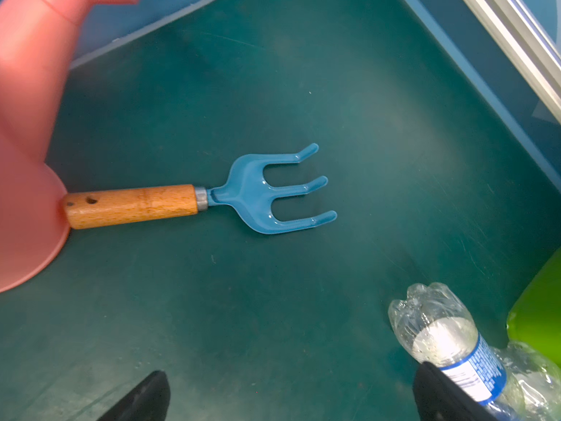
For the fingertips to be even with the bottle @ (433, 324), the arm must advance 81 millimeters.
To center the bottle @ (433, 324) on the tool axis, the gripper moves 117 millimeters right and 58 millimeters down.
